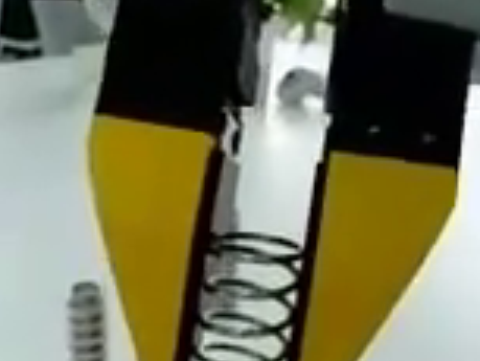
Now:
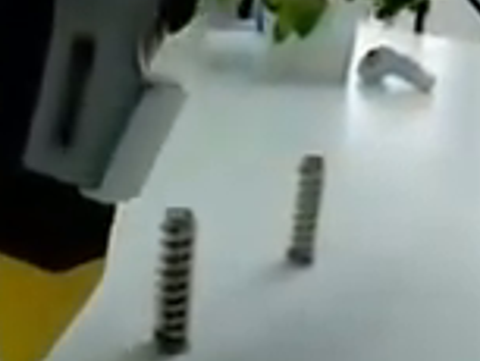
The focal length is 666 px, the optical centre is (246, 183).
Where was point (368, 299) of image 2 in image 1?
hidden
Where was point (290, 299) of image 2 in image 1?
hidden
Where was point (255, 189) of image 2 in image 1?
hidden
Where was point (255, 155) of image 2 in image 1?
hidden
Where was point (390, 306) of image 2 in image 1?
hidden
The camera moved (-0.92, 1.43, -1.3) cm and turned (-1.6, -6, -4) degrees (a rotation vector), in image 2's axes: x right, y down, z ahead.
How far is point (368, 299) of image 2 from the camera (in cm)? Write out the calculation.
Match in image 1: hidden, so can't triangulate
Depth: about 32.2 cm
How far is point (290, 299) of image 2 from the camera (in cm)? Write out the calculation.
Match in image 1: hidden, so can't triangulate
Depth: about 31.8 cm
